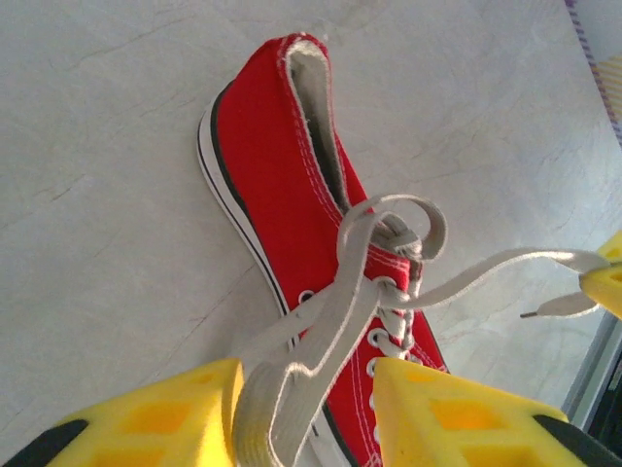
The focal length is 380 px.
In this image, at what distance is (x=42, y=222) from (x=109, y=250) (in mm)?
27

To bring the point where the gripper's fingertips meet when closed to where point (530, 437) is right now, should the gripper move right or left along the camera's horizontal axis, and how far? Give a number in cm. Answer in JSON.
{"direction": "right", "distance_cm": 3.4}

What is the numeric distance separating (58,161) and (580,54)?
1.907 feet

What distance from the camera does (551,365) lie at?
0.336 metres

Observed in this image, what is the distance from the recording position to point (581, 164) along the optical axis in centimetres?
42.9

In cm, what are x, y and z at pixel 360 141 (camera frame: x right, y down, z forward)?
(3.6, -6.1, 24.9)

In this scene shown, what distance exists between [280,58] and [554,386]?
361mm

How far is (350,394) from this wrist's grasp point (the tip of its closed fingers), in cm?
8.9

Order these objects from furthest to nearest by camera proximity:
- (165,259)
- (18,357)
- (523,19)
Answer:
(523,19) > (165,259) > (18,357)

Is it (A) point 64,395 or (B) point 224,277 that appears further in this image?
(B) point 224,277

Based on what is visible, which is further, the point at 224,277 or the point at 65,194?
the point at 224,277

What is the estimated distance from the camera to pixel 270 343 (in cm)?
18.4

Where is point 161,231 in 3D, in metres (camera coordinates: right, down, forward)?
(-0.066, -0.002, 0.175)

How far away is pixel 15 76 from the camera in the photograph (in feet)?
0.500

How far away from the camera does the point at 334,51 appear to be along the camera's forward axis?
0.814 feet

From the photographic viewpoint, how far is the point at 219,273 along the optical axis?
0.610 ft

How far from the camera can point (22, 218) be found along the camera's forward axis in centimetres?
14.7

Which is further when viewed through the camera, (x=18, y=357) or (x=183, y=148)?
(x=183, y=148)

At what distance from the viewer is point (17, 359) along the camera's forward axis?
14.0 centimetres

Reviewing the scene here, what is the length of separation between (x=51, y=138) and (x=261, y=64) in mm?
92

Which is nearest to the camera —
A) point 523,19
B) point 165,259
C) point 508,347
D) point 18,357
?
point 18,357

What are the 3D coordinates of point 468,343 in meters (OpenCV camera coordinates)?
(0.120, 0.080, 0.280)

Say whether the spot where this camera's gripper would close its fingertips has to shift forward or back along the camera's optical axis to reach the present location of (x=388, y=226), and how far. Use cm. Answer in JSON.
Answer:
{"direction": "forward", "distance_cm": 5.6}

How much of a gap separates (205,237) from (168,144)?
0.048 meters

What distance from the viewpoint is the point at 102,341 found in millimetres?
155

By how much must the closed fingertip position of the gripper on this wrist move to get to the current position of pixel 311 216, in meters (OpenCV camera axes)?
(0.002, -0.042, 0.060)

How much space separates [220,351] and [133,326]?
4.1 cm
